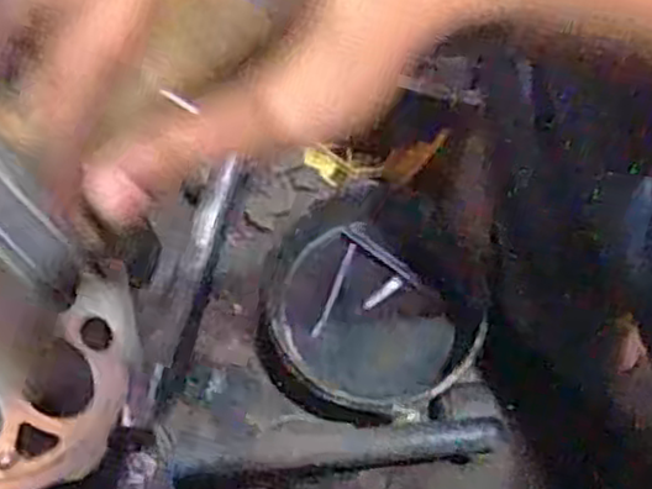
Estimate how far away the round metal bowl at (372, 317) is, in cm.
79.0
